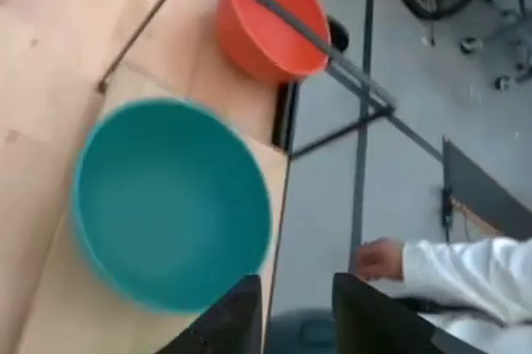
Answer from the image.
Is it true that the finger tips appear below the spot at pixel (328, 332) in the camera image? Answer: No.
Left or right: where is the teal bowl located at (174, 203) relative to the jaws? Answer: Left, no doubt.
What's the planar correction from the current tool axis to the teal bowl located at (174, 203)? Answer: You'd move 7.4 cm to the left and 5.0 cm down.
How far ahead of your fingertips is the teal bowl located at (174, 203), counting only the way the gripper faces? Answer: Roughly 21.8 cm ahead of the tips.
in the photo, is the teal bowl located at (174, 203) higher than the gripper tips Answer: Yes.
